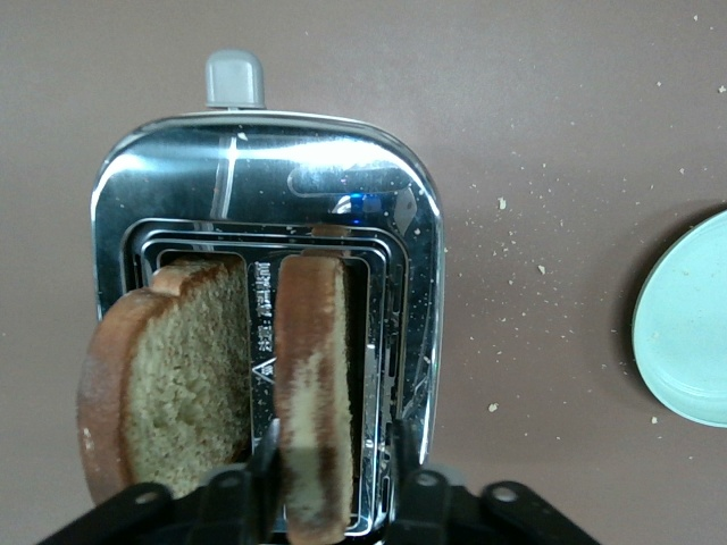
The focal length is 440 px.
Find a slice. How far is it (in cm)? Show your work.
Position in the image: (311, 324)
Edges: (275, 401), (347, 398)
Apparent size = sqrt((347 - 275)**2 + (401 - 398)**2) = 72 px
True size ~ 2.4 cm
Distance from the camera = focal length * true size / apparent size = 440 * 2.4 / 72 = 14.7 cm
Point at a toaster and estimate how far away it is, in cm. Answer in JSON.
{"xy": [241, 178], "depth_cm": 17.1}
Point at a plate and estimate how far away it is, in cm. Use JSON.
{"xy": [679, 318], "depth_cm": 37.2}
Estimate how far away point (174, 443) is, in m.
0.172
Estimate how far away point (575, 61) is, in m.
0.325
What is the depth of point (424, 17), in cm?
31.8
